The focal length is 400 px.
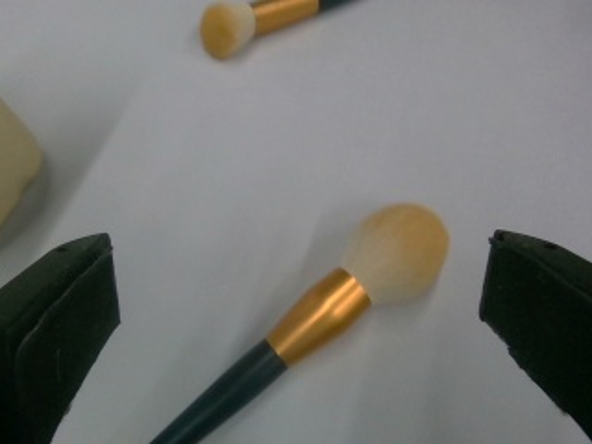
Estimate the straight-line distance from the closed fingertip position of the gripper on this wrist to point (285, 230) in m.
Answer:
0.098

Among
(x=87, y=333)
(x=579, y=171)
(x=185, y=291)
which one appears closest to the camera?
(x=87, y=333)

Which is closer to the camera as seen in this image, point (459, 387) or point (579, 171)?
point (459, 387)

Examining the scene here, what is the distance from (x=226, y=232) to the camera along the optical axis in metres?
0.208

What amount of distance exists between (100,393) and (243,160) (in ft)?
0.450

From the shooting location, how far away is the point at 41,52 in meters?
0.242

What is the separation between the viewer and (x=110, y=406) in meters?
0.174

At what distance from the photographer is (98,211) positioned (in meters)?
0.207

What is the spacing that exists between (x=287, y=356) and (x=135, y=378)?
72mm

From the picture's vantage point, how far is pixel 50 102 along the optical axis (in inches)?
9.02

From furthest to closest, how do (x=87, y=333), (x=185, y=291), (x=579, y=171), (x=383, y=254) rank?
1. (x=579, y=171)
2. (x=185, y=291)
3. (x=383, y=254)
4. (x=87, y=333)

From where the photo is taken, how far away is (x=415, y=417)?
18.5 cm

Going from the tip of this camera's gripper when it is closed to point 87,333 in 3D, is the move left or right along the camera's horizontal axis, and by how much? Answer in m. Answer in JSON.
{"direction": "left", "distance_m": 0.039}

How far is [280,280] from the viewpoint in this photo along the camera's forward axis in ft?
0.662

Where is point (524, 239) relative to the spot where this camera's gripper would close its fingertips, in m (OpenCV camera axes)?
(0.049, -0.004, -0.025)

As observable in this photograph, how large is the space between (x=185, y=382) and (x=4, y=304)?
0.448 ft

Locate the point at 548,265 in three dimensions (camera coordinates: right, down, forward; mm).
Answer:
(47, 8, 79)

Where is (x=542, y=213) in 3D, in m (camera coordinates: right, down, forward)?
(0.132, -0.004, 0.228)

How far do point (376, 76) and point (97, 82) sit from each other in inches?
6.79

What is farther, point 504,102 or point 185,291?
point 504,102

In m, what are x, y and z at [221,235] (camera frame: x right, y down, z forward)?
(-0.040, 0.007, 0.208)

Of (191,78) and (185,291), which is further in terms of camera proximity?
(191,78)

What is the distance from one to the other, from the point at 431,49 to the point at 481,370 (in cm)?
19.3

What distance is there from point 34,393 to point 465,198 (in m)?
0.218

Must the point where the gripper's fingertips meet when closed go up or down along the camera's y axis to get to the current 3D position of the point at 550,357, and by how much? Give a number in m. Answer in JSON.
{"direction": "down", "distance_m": 0.018}

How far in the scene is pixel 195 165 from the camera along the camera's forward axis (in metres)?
0.221

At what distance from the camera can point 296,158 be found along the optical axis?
22.8 centimetres
